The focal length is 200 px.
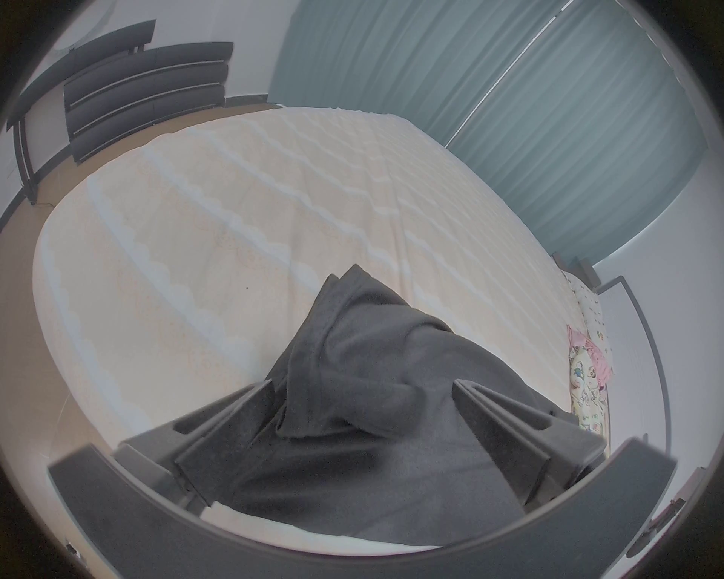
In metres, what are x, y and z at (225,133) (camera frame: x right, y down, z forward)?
(-0.190, -0.218, 0.192)

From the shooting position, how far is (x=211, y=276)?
0.12 metres

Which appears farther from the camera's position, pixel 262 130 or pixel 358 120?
pixel 358 120

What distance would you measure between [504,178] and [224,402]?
68.91 inches

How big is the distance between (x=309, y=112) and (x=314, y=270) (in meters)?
0.44

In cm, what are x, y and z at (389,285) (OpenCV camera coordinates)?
(2.8, -0.4, 19.5)

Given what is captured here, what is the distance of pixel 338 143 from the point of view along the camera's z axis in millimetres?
324

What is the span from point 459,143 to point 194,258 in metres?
1.63

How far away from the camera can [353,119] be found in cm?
45.7

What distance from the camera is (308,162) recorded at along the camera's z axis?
247 millimetres

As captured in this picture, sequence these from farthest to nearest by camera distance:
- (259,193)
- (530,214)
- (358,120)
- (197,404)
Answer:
(530,214) → (358,120) → (259,193) → (197,404)

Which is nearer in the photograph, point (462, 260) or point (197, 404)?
point (197, 404)

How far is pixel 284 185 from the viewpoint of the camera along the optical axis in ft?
0.66

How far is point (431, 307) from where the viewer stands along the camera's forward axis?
209mm

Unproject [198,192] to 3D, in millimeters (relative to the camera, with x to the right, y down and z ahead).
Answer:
(-160, -95, 145)

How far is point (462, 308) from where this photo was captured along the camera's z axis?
23.5 cm

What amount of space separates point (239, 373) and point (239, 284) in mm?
63

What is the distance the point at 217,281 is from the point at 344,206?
16.4 centimetres

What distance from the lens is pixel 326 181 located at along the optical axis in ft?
0.78

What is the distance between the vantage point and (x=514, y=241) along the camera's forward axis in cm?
55.9

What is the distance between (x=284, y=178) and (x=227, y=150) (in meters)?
0.09

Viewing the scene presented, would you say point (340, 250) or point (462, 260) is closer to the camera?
point (340, 250)

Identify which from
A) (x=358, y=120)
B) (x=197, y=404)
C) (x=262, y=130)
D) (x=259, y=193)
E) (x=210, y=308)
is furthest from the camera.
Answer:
(x=358, y=120)
